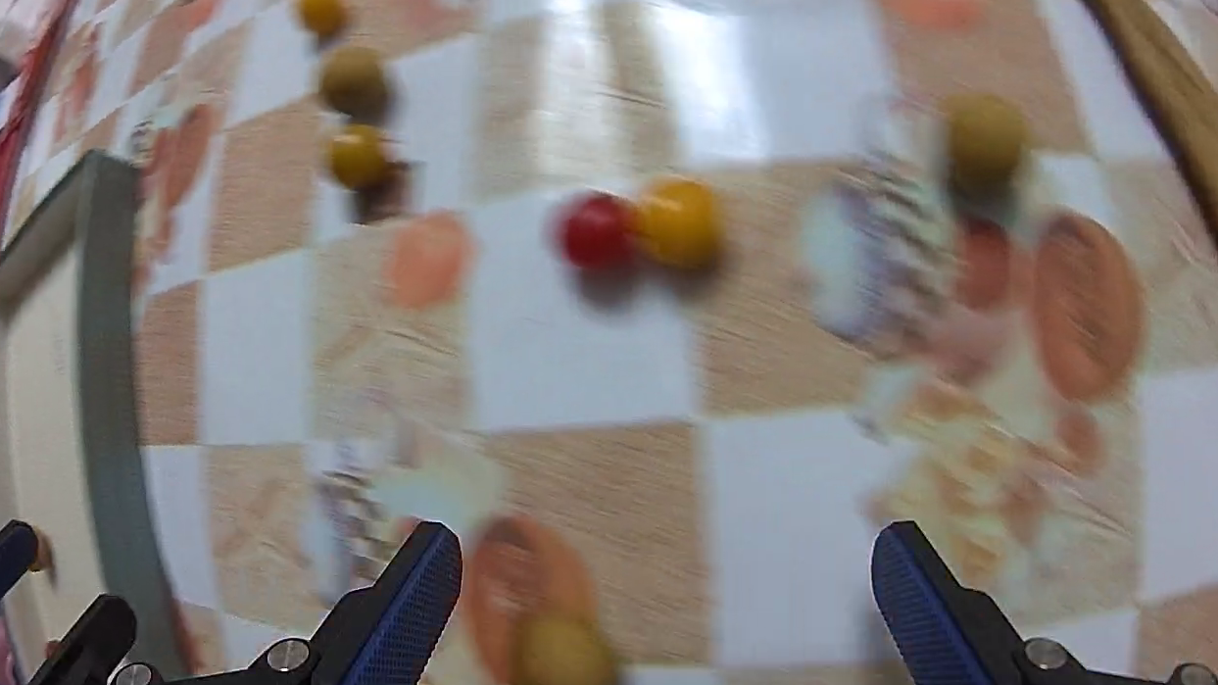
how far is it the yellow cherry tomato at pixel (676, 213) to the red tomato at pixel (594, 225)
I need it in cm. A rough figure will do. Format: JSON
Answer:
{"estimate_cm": 2}
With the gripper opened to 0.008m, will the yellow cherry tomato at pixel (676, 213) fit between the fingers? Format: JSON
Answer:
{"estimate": false}
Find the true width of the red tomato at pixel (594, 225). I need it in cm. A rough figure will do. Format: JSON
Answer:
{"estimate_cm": 2}
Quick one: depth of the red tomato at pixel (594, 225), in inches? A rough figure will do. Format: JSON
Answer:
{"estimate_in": 6}
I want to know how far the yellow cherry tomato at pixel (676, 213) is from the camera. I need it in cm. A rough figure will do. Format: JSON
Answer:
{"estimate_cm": 14}
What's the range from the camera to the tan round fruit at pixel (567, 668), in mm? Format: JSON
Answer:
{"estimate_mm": 130}
